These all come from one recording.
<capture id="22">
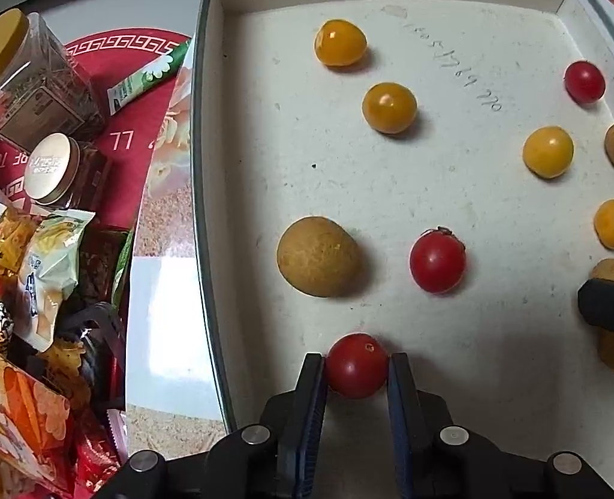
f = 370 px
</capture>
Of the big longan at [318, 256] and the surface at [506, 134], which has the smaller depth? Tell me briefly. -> the big longan at [318, 256]
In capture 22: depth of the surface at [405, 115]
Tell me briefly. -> Depth: 5.1 inches.
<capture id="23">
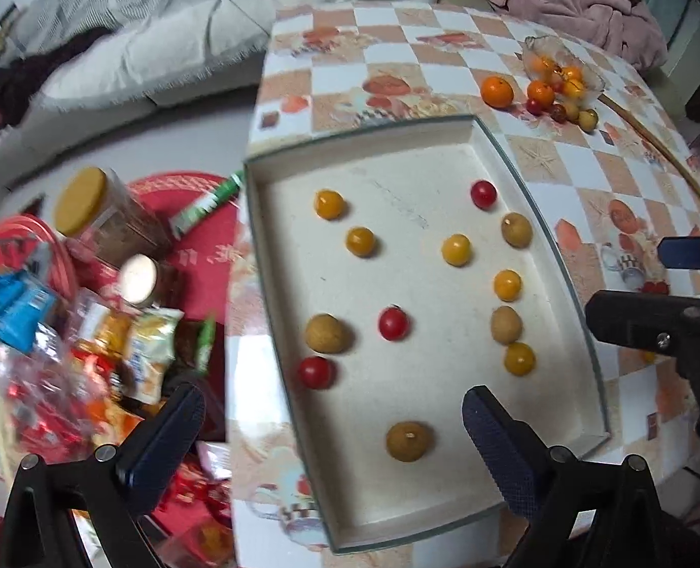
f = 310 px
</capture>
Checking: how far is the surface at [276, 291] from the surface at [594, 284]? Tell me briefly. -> Straight line: 10.9 inches.
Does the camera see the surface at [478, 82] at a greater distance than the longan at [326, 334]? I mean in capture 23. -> yes
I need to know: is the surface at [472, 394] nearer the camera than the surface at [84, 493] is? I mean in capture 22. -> yes
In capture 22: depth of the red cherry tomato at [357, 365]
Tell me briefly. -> Depth: 4.2 inches.
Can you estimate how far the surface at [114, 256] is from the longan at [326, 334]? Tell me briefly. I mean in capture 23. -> About 15.2 inches.
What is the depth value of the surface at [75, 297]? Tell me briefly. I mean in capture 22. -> Close to 10.7 inches.
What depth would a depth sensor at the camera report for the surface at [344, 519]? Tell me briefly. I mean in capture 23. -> Roughly 6.7 inches.
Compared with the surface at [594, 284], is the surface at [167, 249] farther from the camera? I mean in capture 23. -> yes
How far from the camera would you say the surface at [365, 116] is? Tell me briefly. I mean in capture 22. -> Roughly 5.3 inches.
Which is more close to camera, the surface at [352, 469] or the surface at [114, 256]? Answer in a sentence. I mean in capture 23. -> The surface at [352, 469] sits closer.
